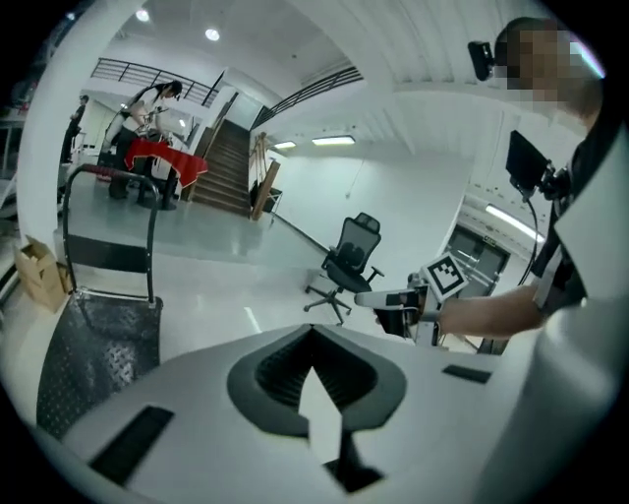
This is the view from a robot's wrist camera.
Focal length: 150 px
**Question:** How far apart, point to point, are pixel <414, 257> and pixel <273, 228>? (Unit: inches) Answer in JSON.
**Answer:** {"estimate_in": 101.0}

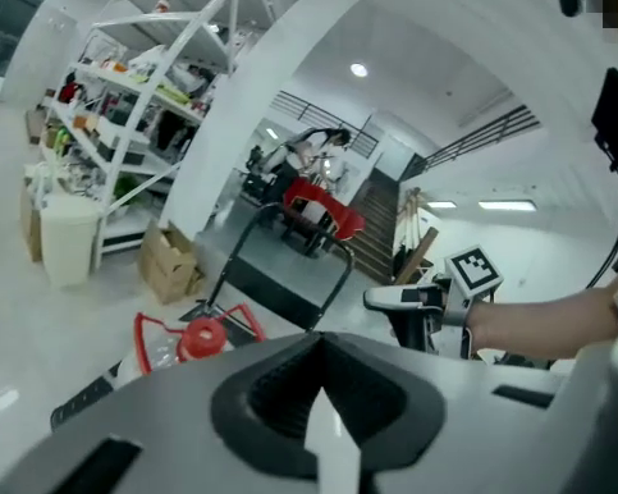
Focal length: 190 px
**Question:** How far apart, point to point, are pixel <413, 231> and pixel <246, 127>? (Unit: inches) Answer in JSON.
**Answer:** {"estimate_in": 140.0}

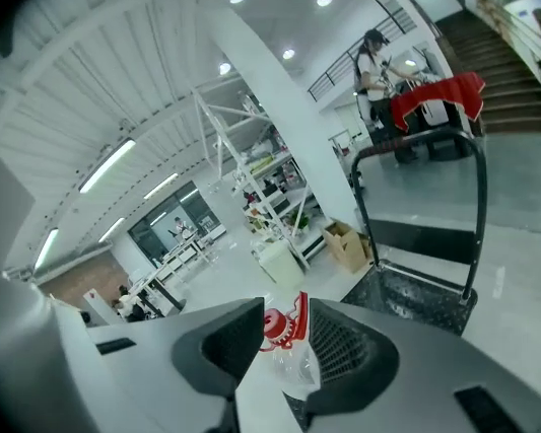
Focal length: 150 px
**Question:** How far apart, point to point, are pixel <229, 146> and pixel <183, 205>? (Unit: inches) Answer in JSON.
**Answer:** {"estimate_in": 217.4}

